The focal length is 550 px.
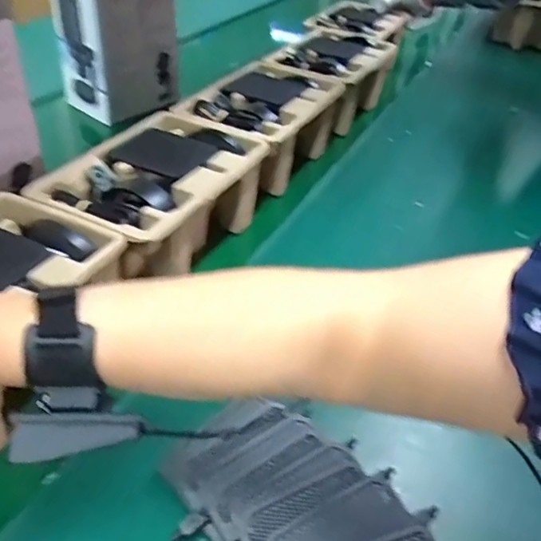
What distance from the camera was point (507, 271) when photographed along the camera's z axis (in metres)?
0.263

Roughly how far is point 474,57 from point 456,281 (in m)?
0.988

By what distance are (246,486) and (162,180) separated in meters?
0.303

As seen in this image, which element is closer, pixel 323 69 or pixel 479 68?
pixel 323 69

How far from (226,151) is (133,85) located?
384 mm

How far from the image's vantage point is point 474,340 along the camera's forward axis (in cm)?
26.6

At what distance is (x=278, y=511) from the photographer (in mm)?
370

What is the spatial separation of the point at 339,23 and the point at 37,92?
56.7 cm

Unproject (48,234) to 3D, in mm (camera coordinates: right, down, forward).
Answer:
(-188, -31, 463)

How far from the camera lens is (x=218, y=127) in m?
0.641

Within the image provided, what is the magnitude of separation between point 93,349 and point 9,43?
393mm

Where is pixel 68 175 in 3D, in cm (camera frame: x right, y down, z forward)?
(-19.8, -9.4, 53.7)

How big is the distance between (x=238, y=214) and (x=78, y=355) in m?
0.387

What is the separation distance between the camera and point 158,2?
86.1cm

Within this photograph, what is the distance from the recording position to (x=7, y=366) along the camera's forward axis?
0.281 m

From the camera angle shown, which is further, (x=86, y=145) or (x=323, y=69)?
(x=86, y=145)

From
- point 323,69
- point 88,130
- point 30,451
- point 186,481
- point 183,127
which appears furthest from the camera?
point 88,130

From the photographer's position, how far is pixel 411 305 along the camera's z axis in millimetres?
280

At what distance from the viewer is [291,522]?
36.5 centimetres

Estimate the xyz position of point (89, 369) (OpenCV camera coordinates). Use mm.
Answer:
(-96, 53, 291)

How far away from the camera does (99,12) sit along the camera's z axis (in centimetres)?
78.9

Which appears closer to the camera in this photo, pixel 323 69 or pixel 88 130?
pixel 323 69

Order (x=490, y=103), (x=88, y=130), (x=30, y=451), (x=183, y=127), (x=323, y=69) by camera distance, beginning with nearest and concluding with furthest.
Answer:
(x=30, y=451), (x=183, y=127), (x=323, y=69), (x=88, y=130), (x=490, y=103)
